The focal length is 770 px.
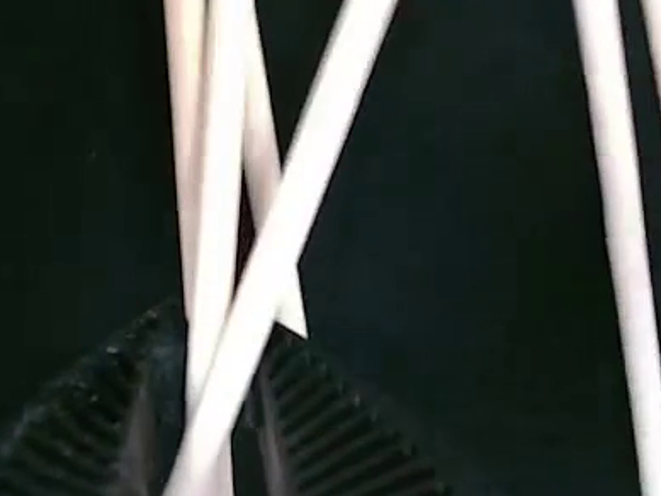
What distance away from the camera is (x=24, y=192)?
0.117m

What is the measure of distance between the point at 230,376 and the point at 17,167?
0.152 feet

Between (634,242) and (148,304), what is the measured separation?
8.3 centimetres

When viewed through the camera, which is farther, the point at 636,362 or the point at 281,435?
the point at 636,362

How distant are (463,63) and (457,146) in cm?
1.3

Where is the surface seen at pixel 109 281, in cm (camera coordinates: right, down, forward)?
(-3.6, 0.5, 12.5)

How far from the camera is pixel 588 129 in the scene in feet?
0.423

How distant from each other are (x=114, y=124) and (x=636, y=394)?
0.347ft

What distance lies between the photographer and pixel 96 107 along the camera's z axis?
0.377 ft

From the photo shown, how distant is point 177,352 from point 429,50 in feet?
0.197

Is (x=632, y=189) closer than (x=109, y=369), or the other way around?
(x=109, y=369)

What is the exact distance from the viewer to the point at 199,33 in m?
0.111

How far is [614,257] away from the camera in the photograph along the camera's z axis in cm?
13.8

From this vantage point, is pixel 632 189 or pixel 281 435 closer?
pixel 281 435

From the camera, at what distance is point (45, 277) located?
0.402 ft

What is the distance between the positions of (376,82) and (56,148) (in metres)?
0.050

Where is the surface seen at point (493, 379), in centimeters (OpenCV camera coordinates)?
(2.9, 2.4, 14.4)

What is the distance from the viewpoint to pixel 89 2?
10.9cm

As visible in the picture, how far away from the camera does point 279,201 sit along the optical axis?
11.8 centimetres

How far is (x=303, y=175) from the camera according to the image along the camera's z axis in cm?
11.8

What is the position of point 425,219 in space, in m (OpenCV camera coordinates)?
(0.016, -0.005, 0.130)
